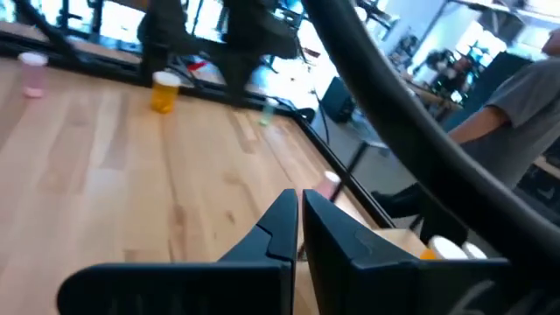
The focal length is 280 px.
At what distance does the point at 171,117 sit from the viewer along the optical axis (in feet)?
1.776

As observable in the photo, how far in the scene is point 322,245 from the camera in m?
0.079

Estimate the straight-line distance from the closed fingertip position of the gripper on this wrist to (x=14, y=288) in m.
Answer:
0.265

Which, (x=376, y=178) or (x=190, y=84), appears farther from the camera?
(x=376, y=178)

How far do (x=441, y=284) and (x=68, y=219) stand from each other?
0.352 meters

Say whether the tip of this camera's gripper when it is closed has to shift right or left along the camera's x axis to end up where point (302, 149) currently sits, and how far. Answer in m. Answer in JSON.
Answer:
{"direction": "right", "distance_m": 0.043}

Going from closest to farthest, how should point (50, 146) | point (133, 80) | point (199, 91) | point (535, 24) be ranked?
point (50, 146) < point (133, 80) < point (199, 91) < point (535, 24)

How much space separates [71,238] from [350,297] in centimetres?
31.1

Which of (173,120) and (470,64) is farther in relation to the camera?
(470,64)

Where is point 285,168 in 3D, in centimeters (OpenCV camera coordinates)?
(1.3, 2.1, 55.4)

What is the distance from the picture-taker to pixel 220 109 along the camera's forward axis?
0.654 m

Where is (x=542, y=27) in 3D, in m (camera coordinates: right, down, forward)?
(3.139, -1.549, 3.376)

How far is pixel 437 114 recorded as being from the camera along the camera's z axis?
3615mm

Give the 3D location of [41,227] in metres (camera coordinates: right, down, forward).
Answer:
(-0.230, 0.067, 0.274)

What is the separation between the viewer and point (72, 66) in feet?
1.744

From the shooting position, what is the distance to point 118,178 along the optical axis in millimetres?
365

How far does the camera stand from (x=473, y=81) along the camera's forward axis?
3.719 m

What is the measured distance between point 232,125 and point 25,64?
1.126 ft

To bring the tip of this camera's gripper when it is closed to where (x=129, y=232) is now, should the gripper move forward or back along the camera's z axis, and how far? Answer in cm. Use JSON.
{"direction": "forward", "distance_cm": 19.8}

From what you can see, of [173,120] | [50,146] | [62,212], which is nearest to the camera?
[62,212]

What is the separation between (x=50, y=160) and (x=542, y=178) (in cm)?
315.9

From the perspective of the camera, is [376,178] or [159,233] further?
[376,178]

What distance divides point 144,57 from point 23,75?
199 millimetres

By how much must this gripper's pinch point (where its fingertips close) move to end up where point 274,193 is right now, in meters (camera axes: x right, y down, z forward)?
(-0.018, 0.041, 0.362)

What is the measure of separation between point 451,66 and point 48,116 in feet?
13.646

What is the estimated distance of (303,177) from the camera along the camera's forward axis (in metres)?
0.551

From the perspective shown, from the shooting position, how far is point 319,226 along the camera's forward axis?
0.080 metres
